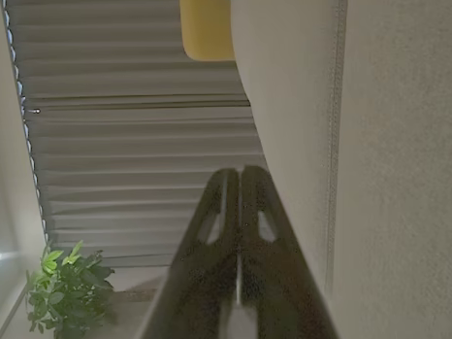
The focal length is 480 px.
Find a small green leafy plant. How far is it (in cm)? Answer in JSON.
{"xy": [70, 295], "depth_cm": 358.0}
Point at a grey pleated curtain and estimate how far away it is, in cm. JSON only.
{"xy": [117, 95], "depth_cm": 399.5}
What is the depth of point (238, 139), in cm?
413.0
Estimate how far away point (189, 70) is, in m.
3.927
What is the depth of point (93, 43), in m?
3.844
